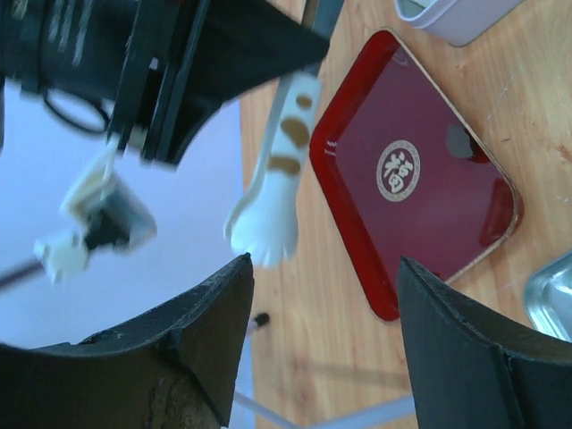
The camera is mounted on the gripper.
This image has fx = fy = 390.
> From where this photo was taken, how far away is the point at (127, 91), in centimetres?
18.3 cm
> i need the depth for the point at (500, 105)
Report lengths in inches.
10.2 in
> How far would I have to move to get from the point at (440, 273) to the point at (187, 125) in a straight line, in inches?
8.5 in
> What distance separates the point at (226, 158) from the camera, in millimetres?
682 mm
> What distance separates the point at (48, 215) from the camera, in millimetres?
540 mm
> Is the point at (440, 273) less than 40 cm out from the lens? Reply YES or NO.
YES
